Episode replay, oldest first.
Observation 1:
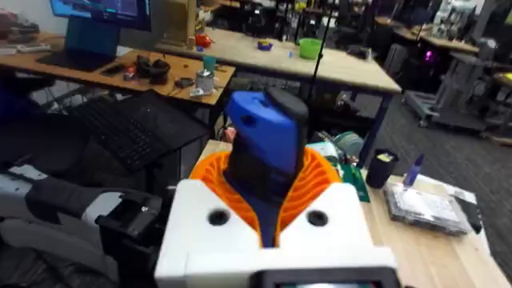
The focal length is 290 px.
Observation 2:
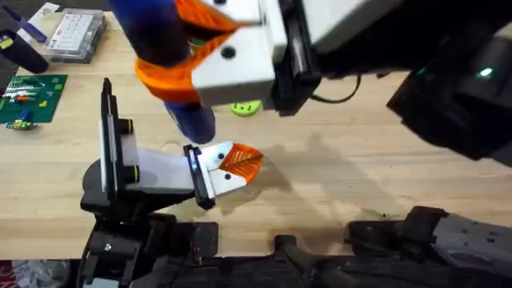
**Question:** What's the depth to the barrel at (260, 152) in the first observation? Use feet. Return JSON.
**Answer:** {"value_ft": 0.5}

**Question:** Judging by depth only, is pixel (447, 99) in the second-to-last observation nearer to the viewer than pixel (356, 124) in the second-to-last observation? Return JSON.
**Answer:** {"value": false}

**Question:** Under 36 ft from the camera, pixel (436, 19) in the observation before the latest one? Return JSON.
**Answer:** {"value": true}

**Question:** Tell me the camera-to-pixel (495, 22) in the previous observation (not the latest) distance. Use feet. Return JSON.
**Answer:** {"value_ft": 11.7}

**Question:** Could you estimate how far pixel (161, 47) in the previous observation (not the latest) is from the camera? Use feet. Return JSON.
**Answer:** {"value_ft": 7.1}

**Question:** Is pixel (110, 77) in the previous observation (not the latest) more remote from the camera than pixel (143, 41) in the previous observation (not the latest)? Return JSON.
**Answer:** {"value": false}

